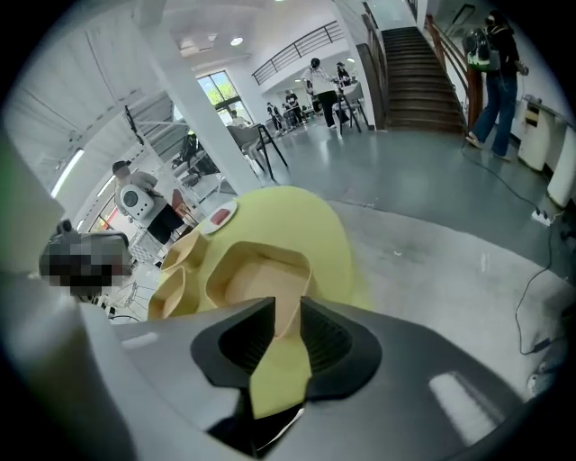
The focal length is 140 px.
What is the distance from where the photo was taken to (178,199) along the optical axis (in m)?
2.292

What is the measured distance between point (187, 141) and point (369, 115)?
2.381 m

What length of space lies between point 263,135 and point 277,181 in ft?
1.975

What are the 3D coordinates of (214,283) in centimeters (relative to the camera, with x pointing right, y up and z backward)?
(-13.6, -9.7, -22.3)

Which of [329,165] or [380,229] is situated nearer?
[380,229]

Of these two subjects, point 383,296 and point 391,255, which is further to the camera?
point 391,255

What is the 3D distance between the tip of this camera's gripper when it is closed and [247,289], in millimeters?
139

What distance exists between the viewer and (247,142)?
1.328 metres

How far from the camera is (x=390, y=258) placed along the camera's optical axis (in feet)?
1.772

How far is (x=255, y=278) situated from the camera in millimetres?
227

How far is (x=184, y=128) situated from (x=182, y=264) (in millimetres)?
1985

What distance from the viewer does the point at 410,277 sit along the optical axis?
448 millimetres

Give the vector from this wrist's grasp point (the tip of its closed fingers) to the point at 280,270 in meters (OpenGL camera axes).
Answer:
(-0.007, -0.014, -0.112)

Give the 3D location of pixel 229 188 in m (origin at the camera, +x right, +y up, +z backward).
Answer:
(-1.159, 0.803, -2.452)

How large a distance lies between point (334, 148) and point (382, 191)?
114.1 centimetres

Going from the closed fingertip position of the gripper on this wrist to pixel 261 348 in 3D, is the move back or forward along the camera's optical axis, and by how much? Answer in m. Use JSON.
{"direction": "back", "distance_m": 0.030}

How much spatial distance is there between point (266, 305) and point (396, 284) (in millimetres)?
626

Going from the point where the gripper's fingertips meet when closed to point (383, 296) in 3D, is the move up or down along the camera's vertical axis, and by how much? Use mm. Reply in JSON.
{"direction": "down", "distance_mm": 221}

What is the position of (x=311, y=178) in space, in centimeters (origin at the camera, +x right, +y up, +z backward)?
(22.2, 49.8, -126.2)

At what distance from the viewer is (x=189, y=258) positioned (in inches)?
11.87

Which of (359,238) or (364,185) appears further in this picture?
(364,185)

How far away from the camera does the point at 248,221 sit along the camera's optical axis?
35.8cm

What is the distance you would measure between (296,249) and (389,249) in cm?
57.9

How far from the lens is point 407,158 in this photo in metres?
0.908

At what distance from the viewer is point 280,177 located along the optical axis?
155.6 cm

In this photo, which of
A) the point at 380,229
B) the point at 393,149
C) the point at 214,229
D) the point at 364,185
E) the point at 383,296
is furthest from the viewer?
the point at 393,149

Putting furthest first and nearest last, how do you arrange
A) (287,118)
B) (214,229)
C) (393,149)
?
(287,118) → (393,149) → (214,229)
